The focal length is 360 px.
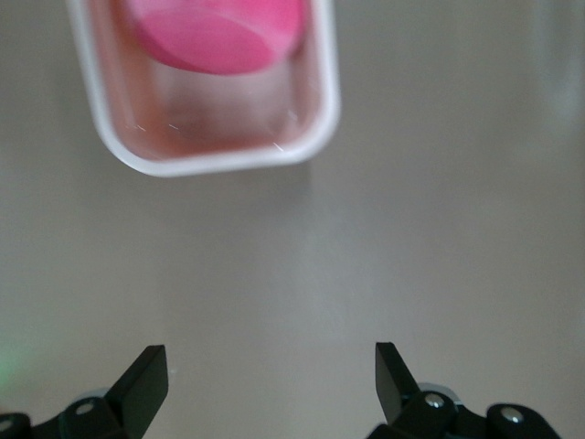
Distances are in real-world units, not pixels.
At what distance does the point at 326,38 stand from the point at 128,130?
0.224 metres

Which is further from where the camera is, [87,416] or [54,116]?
[54,116]

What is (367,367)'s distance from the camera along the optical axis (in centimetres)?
56.0

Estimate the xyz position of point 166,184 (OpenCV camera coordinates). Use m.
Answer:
(-0.177, -0.051, 0.488)

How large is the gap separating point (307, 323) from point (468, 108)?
39.3cm

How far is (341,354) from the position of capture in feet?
1.814

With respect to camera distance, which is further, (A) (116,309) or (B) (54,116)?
(A) (116,309)

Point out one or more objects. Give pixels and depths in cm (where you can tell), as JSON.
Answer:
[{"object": "box", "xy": [210, 163], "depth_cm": 34.9}, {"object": "toy", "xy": [215, 31]}]

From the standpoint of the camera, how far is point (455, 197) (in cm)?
52.4

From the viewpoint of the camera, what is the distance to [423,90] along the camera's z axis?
1.623ft

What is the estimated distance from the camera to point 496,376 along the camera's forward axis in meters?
0.579

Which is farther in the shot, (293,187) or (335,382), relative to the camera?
(335,382)

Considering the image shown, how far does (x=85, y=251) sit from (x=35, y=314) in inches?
4.77

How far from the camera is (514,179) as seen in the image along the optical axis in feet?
1.724

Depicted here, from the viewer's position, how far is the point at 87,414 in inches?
3.95

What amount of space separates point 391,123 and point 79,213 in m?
0.455

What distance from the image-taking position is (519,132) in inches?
20.23

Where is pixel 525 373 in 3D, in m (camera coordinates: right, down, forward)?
(0.383, 0.254, 0.582)
